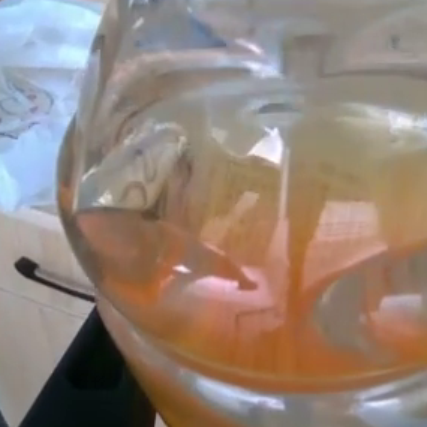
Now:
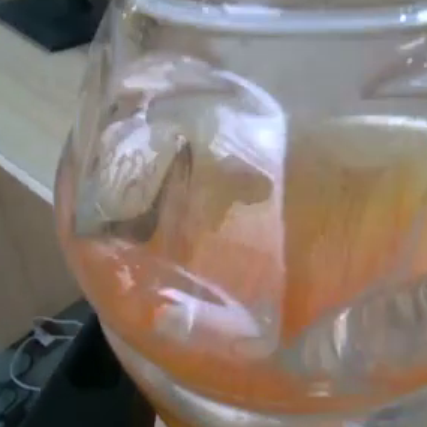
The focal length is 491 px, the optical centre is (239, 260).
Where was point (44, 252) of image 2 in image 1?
out of view
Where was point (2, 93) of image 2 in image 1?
out of view
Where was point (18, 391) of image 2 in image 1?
out of view
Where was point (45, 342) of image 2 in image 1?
out of view
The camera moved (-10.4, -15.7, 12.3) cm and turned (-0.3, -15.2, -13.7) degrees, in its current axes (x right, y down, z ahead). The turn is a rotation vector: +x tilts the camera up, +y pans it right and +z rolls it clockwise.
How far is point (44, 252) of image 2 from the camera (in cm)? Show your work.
Match in image 1: out of view, so can't triangulate
Depth by eye ≈ 130.9 cm
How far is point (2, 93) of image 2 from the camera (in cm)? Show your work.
Match in image 1: out of view, so can't triangulate
Depth by eye ≈ 60.4 cm
